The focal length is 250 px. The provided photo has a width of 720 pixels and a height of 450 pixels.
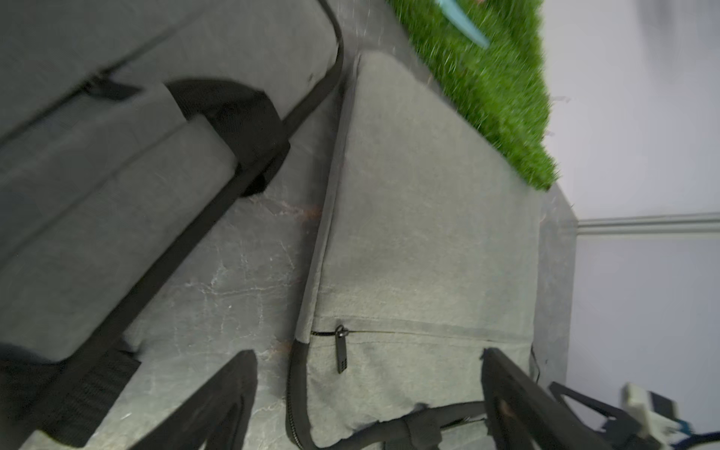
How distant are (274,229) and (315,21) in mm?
149

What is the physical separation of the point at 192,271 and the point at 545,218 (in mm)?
626

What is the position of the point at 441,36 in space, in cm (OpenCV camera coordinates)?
(8.7, -18.9, 27.4)

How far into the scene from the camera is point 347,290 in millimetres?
183

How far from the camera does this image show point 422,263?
224 mm

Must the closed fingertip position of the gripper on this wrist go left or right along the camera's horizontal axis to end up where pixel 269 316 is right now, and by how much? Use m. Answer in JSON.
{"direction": "left", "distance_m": 0.068}

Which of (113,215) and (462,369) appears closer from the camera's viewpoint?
(113,215)

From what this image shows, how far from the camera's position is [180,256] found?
138 mm

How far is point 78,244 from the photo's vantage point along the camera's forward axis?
0.354ft

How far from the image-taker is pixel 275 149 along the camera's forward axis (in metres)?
0.170

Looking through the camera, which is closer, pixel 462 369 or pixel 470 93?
pixel 462 369

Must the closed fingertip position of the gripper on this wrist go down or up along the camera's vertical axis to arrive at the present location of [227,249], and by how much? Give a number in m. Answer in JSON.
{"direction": "up", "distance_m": 0.033}

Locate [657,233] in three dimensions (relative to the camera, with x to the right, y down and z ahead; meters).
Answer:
(0.708, 0.026, 0.598)

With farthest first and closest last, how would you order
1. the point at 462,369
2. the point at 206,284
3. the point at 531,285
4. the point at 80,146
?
the point at 531,285
the point at 462,369
the point at 206,284
the point at 80,146

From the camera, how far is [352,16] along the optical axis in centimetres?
24.5

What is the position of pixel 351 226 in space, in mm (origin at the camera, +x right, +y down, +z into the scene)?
(-7, 3, 189)

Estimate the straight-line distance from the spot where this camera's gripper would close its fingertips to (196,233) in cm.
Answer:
11.4

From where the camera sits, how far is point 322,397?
17.0 cm

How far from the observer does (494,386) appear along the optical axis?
3.39 inches

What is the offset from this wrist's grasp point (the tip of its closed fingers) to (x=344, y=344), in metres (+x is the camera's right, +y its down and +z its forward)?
(-0.012, 0.031, 0.084)

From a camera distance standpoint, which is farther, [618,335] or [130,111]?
[618,335]

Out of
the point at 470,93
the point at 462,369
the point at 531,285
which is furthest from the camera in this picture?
the point at 531,285

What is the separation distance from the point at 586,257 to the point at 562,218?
0.524ft

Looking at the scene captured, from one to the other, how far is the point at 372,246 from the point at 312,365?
0.289 feet

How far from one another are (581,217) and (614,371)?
353mm

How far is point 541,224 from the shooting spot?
522 millimetres

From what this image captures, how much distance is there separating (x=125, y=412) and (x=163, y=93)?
0.528 ft
